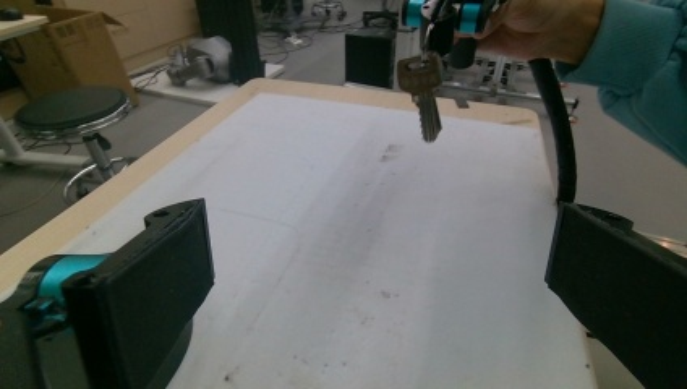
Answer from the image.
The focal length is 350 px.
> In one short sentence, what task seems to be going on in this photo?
A person seems to be holding a key over a table in front of a robot gripper.
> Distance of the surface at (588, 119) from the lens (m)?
Approx. 2.05 m.
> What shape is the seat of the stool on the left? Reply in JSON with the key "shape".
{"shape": "round"}
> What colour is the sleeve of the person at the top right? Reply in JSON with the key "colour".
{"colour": "teal"}
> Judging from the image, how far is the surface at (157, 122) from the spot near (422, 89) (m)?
Approx. 2.13 m.
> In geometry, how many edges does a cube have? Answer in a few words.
Twelve edges.
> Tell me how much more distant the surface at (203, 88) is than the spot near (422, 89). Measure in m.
Approx. 2.05 m.
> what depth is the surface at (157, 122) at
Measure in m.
Approx. 1.98 m.
